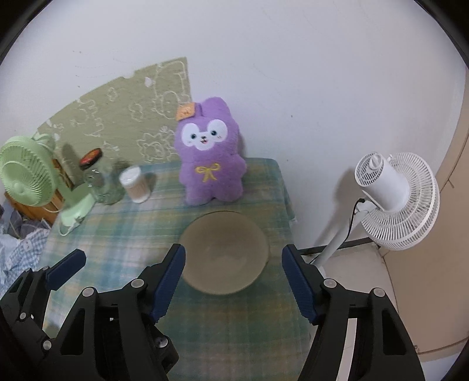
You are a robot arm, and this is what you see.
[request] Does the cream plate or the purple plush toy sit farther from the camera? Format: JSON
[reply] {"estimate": "purple plush toy"}
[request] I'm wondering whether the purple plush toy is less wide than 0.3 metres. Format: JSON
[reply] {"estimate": true}
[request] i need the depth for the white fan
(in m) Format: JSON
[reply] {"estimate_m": 0.302}
